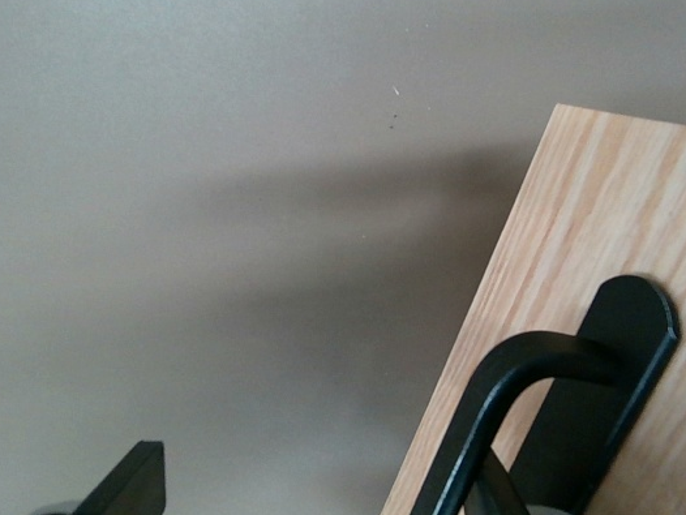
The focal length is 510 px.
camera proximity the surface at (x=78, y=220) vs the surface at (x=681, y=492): the surface at (x=681, y=492)
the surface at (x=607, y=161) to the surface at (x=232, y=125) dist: 23.9 cm
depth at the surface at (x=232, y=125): 33.2 cm
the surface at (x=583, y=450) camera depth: 13.7 cm
